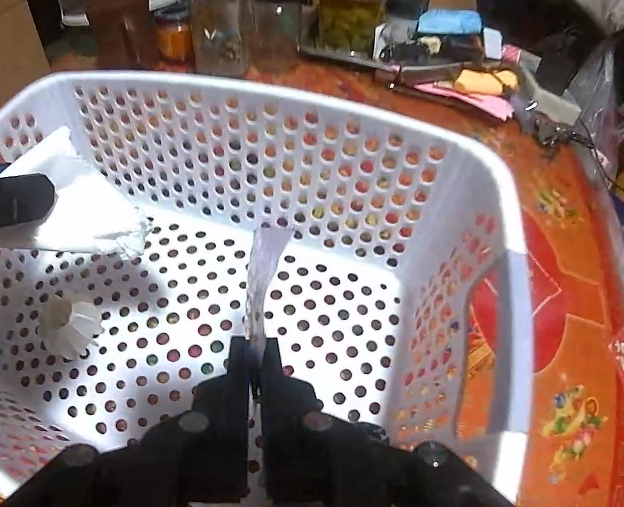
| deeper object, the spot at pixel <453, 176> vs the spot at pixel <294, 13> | The spot at pixel <294, 13> |
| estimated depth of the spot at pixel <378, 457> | 72 mm |
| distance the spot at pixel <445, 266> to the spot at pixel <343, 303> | 76 mm |
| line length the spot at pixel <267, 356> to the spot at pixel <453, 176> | 146 mm |
